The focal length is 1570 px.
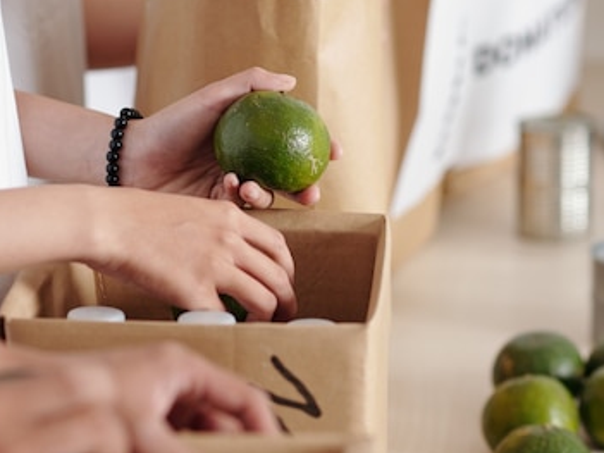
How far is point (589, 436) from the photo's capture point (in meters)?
1.38

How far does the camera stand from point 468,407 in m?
1.51

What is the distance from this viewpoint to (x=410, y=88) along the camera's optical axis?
175 centimetres

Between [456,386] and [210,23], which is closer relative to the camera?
[210,23]

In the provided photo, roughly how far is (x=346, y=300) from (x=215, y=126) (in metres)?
0.16

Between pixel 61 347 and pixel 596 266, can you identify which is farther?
pixel 596 266

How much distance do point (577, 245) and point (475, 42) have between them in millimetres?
298

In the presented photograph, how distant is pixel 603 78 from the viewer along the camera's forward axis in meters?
2.94

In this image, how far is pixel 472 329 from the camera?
1.73 m

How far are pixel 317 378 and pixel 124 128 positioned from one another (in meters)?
0.39

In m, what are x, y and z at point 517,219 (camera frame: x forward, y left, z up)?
(2.10, -0.29, 0.01)

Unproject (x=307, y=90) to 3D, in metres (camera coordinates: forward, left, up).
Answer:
(1.28, 0.00, 0.11)

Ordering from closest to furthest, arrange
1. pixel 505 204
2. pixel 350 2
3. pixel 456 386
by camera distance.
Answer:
1. pixel 350 2
2. pixel 456 386
3. pixel 505 204

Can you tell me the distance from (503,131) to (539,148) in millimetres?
238

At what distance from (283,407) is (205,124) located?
12.7 inches

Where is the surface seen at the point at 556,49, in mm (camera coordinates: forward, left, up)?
(2294, -373, 260)

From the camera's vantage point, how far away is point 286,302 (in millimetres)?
1018

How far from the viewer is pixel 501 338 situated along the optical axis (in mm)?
1708

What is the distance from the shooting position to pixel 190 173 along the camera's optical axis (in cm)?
121

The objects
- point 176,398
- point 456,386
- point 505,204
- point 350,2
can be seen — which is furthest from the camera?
point 505,204

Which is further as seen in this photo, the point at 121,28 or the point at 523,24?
the point at 523,24

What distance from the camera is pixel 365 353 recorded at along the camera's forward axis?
34.2 inches

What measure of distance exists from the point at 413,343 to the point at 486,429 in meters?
0.34
